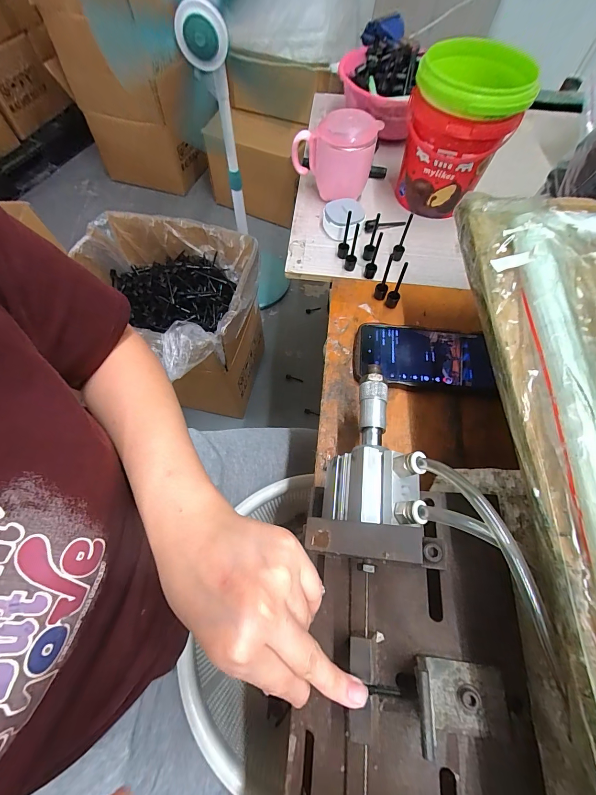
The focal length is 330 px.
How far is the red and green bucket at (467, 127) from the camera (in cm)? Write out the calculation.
Edges: (488, 39), (443, 219)
Physical size ≈ 24.6 cm
Apparent size = √((488 - 443)² + (219 - 39)²) = 186 px
Depth = focal length × physical size / apparent size = 330 × 24.6 / 186 = 43.6 cm
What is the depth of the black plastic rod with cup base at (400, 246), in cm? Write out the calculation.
Edges: (413, 214), (394, 261)
Physical size ≈ 6.5 cm
Apparent size = √((413 - 394)² + (261 - 214)²) = 51 px
Depth = focal length × physical size / apparent size = 330 × 6.5 / 51 = 42.1 cm
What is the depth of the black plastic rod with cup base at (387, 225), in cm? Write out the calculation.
Edges: (363, 226), (404, 226)
Physical size ≈ 5.8 cm
Apparent size = 404 - 363 = 41 px
Depth = focal length × physical size / apparent size = 330 × 5.8 / 41 = 46.7 cm
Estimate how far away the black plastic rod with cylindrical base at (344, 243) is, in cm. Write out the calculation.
Edges: (351, 210), (341, 259)
Physical size ≈ 6.4 cm
Apparent size = √((351 - 341)² + (259 - 210)²) = 50 px
Depth = focal length × physical size / apparent size = 330 × 6.4 / 50 = 42.2 cm
